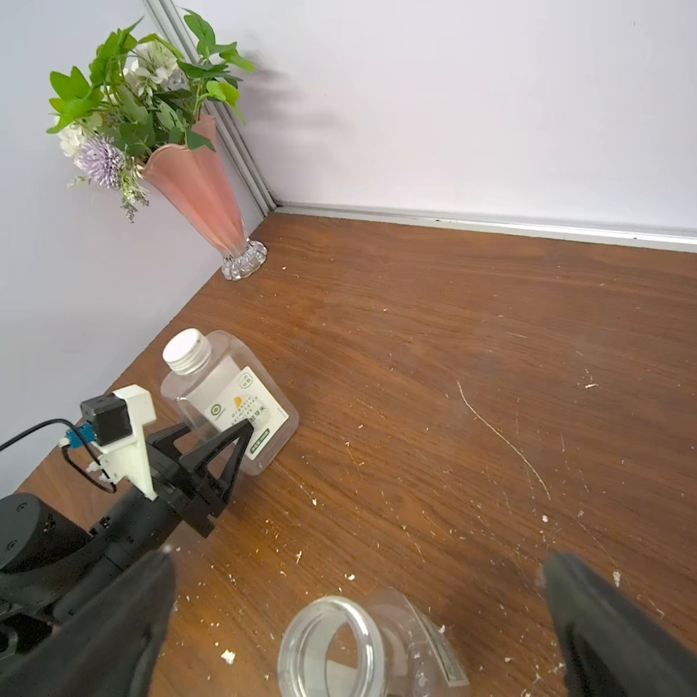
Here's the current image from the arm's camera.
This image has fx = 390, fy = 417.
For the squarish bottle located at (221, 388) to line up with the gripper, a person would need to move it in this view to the right.
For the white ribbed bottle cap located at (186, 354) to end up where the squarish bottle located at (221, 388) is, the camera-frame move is 0.029 meters to the right, 0.031 meters down and 0.013 meters forward.
